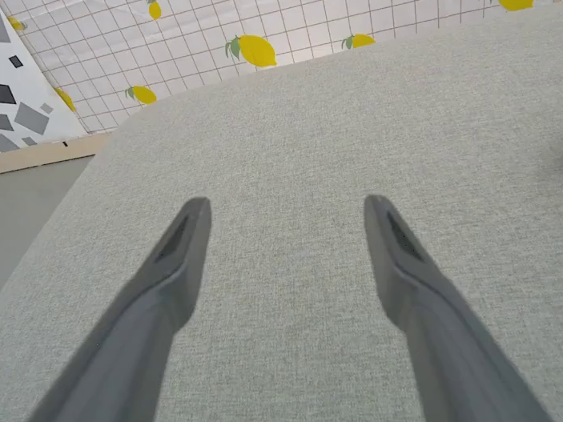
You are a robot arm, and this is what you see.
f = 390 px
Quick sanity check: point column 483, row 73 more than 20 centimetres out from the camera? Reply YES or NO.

YES.

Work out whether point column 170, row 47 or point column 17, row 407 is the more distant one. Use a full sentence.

Checking point column 170, row 47 against point column 17, row 407, the farther from the camera turns out to be point column 170, row 47.

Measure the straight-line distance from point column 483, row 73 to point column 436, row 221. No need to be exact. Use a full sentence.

From point column 483, row 73 to point column 436, row 221 it is 17 centimetres.

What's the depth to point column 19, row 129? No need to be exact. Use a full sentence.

The depth of point column 19, row 129 is 114 centimetres.

